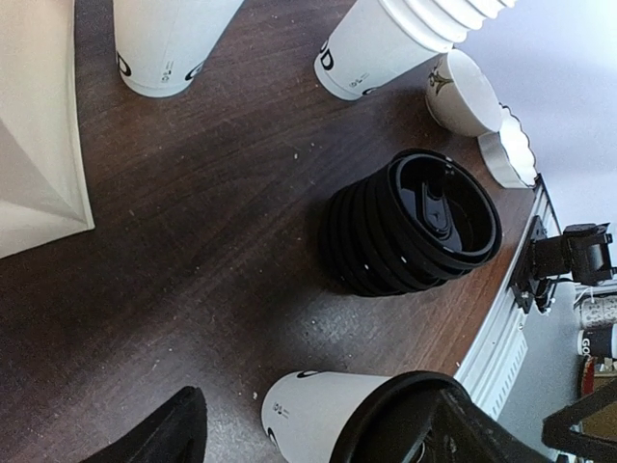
Which way, and how far, should the hand shift sideways to be centered on the black plastic dome lid seen at [444, 203]? Tell me briefly.
Answer: That's 8.6 cm to the right.
Along the approach vector, what's the offset from the TCP to the black plastic dome lid seen at [444, 203]? Tell me briefly.
Answer: Roughly 14.2 cm ahead of the tips.
In the wrist-mounted camera's picture, how far above or below the tool's aim does the black plastic dome lid seen at [444, 203] appear? Tell me briefly.
Answer: A correction of 2.3 cm up.
